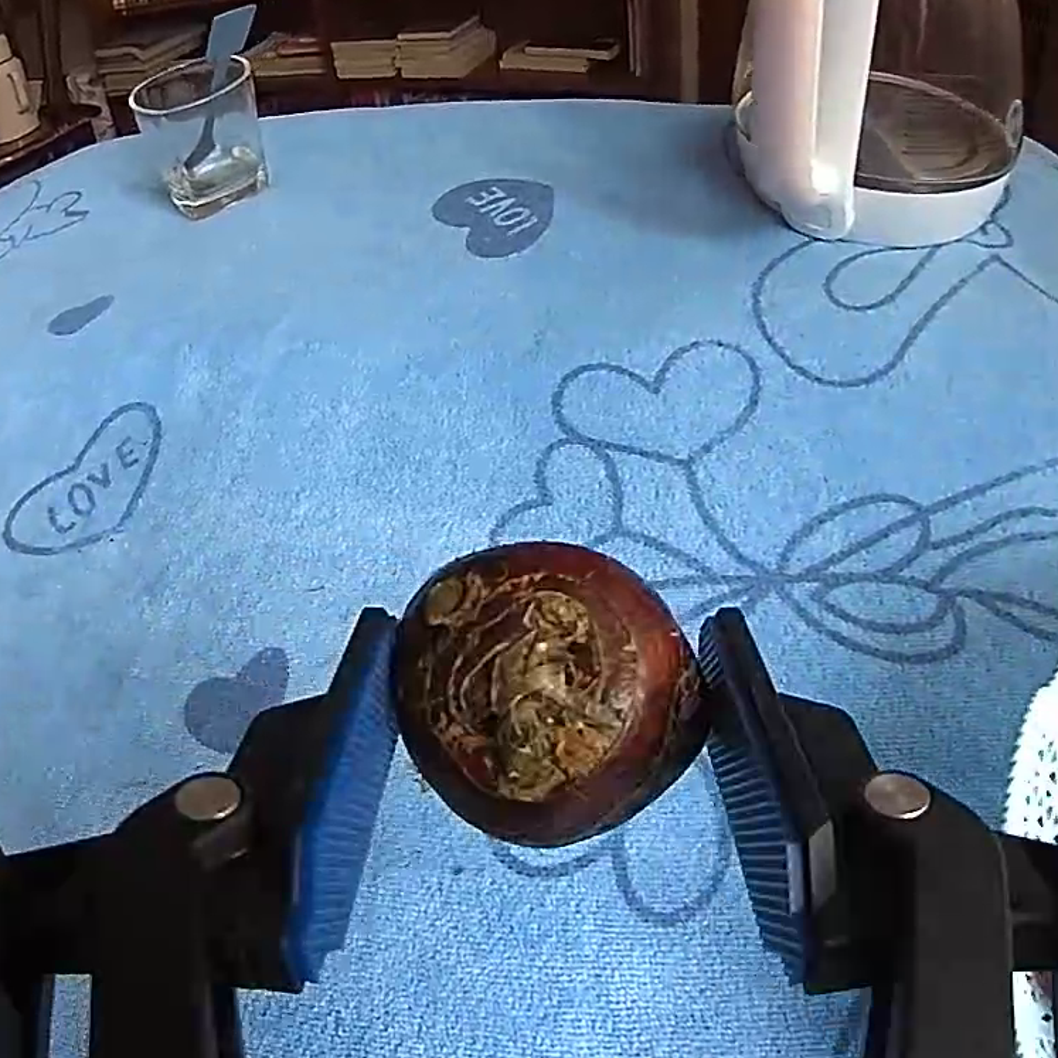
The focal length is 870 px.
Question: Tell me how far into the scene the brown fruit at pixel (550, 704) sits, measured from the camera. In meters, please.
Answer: 0.095 meters

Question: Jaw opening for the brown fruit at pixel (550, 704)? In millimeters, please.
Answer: 37 millimeters

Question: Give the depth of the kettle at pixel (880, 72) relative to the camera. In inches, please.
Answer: 13.5 inches

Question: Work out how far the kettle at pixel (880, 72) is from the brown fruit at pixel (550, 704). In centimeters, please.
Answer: 34.3 centimeters

